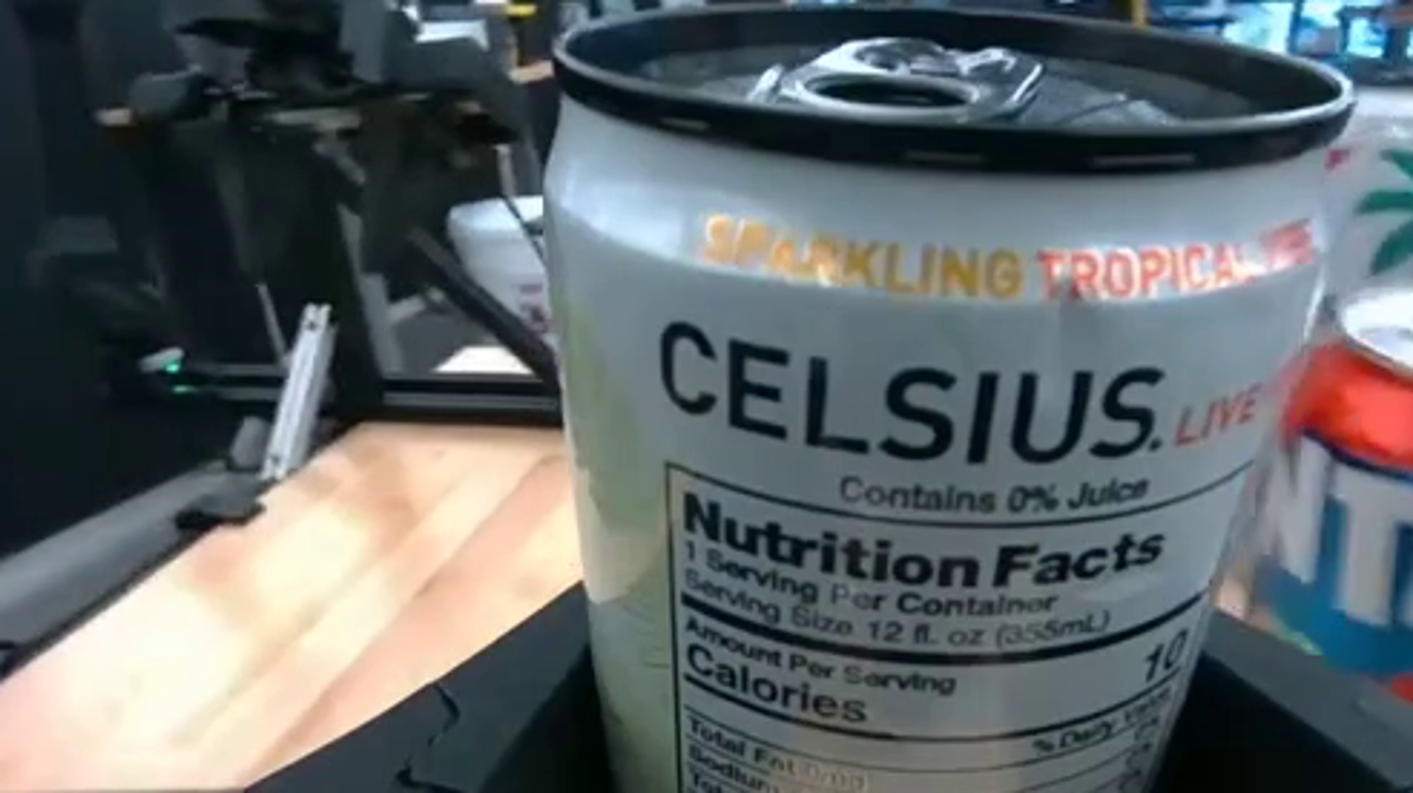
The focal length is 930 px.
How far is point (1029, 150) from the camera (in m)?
0.051
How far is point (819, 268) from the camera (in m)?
0.054
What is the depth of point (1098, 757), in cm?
7.3
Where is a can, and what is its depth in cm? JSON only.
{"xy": [931, 234], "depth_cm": 5.2}
